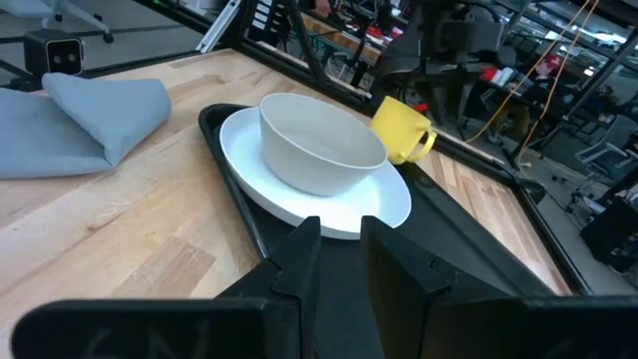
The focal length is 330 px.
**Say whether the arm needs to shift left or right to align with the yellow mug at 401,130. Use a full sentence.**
For alignment with the yellow mug at 401,130, the direction of travel is right.

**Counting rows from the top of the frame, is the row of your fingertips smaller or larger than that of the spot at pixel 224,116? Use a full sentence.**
The row number is larger for the fingertips.

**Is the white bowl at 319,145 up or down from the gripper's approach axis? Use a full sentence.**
In the tool frame, pointing straight at the white bowl at 319,145 requires the gripper to move down.

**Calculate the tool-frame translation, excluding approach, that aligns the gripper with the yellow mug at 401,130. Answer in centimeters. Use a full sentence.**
Aligning the claw with the yellow mug at 401,130 in the tool frame takes 12 centimeters to the right and 6 centimeters down.

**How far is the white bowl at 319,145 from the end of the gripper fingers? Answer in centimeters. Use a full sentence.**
The distance separating the white bowl at 319,145 from the fingertips is 38 centimeters.

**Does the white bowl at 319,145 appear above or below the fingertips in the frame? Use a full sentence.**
In the frame, the white bowl at 319,145 is above the fingertips.

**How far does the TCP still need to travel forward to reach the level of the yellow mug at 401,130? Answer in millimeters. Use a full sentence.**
Only counting the approach direction, the yellow mug at 401,130 is forward of the fingertip plane by 416 millimeters.

